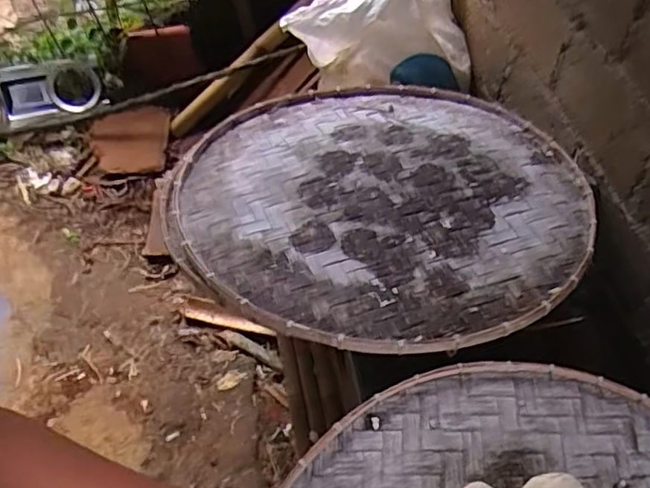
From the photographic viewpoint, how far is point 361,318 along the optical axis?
0.828m

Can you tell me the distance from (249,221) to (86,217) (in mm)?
947

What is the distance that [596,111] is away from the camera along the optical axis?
1072 mm

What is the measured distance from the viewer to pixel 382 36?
4.450 ft

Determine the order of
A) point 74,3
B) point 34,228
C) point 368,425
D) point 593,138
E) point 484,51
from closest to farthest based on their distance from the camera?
point 368,425 < point 593,138 < point 484,51 < point 34,228 < point 74,3

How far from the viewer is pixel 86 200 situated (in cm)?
175.7

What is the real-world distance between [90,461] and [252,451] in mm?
1007

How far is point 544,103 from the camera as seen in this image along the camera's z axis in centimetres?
122.2

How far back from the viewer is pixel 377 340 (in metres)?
0.798

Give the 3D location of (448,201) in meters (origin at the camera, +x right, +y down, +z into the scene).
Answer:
(0.211, -0.072, 0.989)

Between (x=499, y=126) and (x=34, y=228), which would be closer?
(x=499, y=126)

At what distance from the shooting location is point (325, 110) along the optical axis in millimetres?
1225

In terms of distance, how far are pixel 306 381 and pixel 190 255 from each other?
0.338 meters

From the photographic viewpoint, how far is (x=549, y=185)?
1030 millimetres

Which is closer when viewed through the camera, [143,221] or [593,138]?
[593,138]

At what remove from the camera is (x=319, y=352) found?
3.543 ft

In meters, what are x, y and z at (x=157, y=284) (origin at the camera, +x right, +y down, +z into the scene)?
(-0.444, 0.112, 1.634)

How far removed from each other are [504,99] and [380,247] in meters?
0.665

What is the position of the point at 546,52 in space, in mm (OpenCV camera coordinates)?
(455, -391, 1183)

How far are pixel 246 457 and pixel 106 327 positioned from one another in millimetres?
502

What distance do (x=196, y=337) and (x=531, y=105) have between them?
99.5 centimetres

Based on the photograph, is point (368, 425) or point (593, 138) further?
point (593, 138)

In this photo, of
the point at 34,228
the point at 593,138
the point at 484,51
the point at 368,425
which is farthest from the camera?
the point at 34,228
